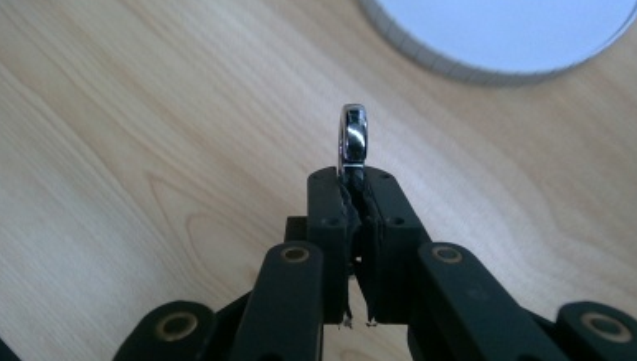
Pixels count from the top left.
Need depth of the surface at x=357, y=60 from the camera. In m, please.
0.194 m
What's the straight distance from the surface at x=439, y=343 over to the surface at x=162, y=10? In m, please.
0.208 m
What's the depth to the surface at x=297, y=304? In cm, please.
6.0 cm
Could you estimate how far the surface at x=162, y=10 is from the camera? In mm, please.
194 mm
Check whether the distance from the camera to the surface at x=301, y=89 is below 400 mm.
Yes
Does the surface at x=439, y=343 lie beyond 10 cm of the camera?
No
